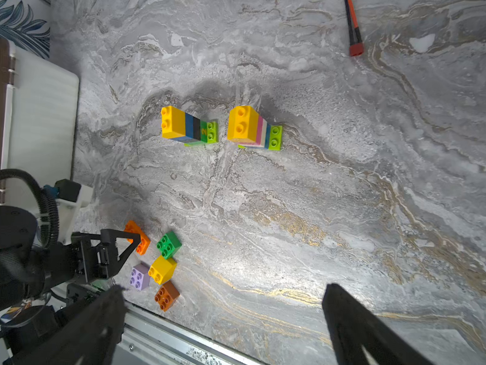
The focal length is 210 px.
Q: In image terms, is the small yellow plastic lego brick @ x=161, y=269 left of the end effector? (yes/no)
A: yes
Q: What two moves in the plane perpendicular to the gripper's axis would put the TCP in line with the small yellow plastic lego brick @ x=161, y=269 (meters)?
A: 0.12 meters left; 0.20 meters down
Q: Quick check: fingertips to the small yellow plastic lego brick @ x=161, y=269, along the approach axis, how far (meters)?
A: 0.19 meters
